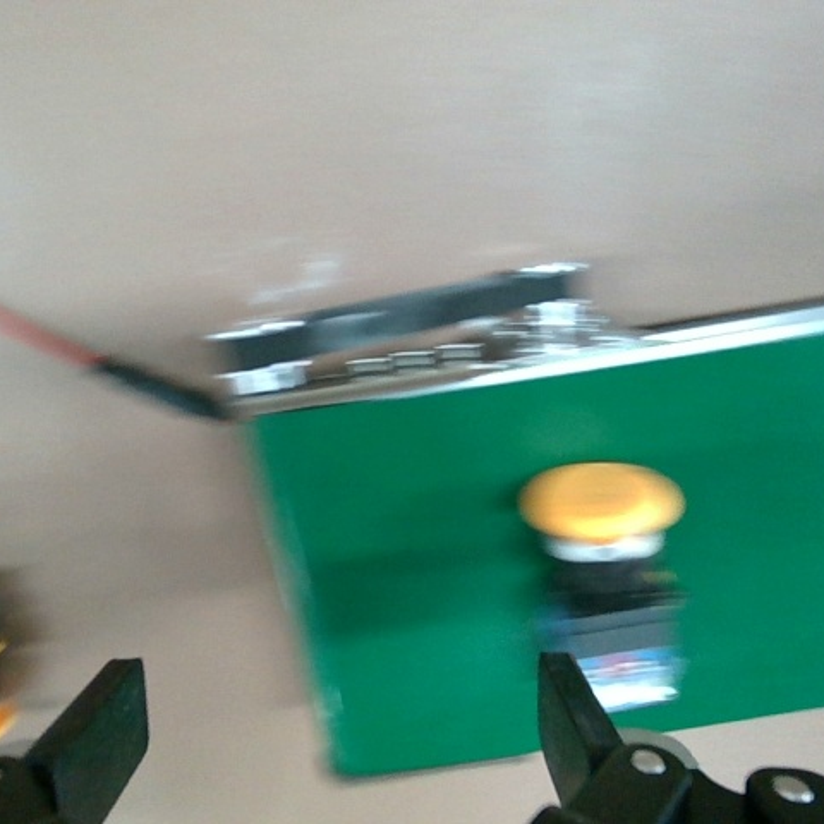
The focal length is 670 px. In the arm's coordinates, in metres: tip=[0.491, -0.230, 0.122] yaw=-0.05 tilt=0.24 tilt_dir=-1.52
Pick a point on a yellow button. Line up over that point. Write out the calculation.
Yellow button: at (579, 502)
Spot straight below the gripper: (352, 540)
Offset right in the picture ~ 0.073 m
Offset up in the picture ~ 0.017 m
Picture right, in the arm's axes = (cos(yaw), sin(yaw)) = (cos(-0.05), sin(-0.05)) = (0.999, -0.050)
Picture up, in the arm's axes = (-sin(yaw), cos(yaw)) = (0.050, 0.999)
Move = offset right * picture right + offset up * picture up = 0.073 * (0.999, -0.050) + 0.017 * (0.050, 0.999) = (0.074, 0.013) m
Goal = tip + move = (0.491, -0.230) + (0.074, 0.013) = (0.565, -0.217) m
Length of the move = sqrt(0.074**2 + 0.013**2) = 0.075 m
Lined up already (within 0.02 m)? 0.075 >= 0.02, so no
